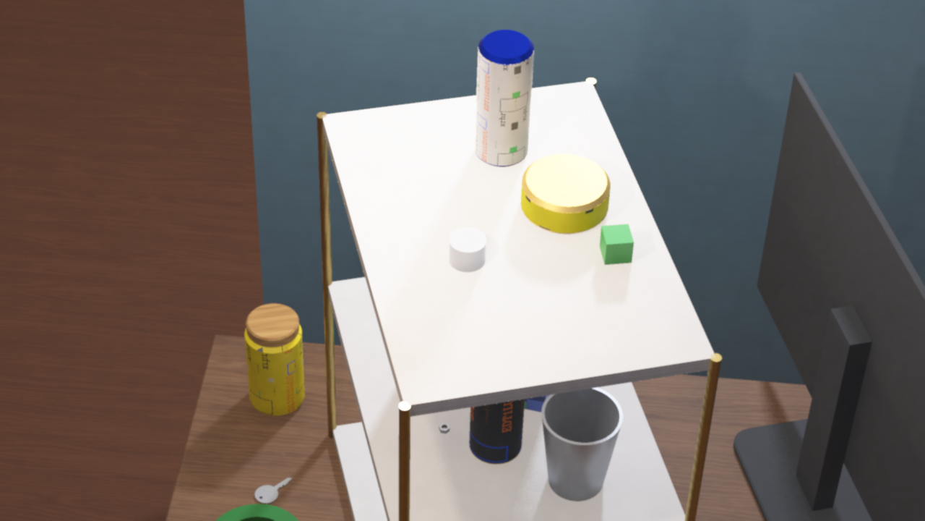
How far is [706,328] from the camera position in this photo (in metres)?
2.819

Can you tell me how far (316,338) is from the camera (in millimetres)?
2911

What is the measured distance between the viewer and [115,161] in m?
3.722

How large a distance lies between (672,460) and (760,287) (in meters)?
0.247

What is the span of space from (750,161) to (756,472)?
1.652 ft

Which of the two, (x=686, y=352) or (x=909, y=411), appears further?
(x=909, y=411)

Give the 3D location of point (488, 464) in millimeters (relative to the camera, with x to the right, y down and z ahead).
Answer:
(26, 203, 1956)

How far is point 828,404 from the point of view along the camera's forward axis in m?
2.134

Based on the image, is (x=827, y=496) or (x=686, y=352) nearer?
(x=686, y=352)

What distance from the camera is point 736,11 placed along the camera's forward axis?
2441 millimetres

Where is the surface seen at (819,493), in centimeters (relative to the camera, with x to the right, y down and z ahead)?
(40.3, 26.3, 221.1)

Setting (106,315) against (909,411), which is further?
(106,315)

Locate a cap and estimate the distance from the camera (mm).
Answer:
(467, 250), 1802 mm

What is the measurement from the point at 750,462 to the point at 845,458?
0.457 feet

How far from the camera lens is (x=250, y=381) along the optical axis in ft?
7.574

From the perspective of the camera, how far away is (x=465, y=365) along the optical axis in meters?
1.731

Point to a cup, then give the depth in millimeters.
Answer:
[580, 425], 1933 millimeters

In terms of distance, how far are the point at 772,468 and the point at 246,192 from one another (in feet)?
5.339

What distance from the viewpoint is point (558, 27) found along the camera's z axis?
2484 millimetres
